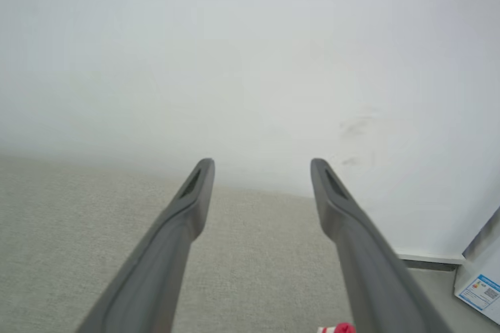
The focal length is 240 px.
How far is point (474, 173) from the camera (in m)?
0.66
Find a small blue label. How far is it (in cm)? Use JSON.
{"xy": [482, 291], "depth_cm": 73.4}
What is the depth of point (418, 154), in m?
0.63
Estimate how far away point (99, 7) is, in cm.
47.0
